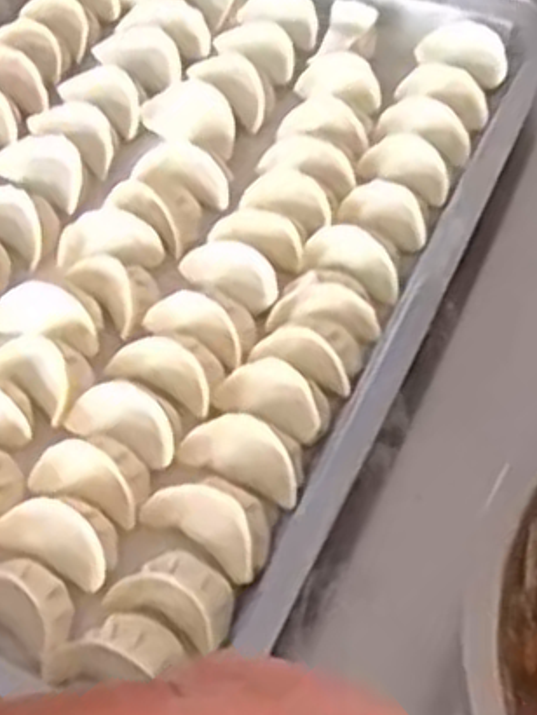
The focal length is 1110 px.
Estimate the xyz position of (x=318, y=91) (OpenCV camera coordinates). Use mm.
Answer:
(29, -156, 648)

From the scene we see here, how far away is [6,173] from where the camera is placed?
0.62 metres

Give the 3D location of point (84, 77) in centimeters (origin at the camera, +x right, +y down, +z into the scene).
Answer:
(-11.1, -17.0, 65.8)

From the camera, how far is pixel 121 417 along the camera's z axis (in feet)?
1.68

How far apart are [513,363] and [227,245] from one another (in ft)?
0.52

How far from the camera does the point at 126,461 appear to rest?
0.49m

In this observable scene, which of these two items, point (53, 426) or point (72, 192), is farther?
point (72, 192)

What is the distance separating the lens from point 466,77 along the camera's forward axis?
64.8cm

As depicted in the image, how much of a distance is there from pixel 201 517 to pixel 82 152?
239mm

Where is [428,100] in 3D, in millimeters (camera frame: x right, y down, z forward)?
(90, -147, 635)

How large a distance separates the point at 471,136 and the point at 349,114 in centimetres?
6.9

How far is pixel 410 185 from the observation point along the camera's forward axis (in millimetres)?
600

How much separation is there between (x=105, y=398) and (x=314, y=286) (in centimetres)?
11.9

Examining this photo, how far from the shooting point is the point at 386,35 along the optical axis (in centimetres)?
69.8

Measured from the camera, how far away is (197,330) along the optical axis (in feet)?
1.79

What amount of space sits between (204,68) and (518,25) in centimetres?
19.0

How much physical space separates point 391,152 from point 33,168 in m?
0.20

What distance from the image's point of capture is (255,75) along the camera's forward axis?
2.147 feet

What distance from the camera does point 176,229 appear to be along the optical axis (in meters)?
0.58
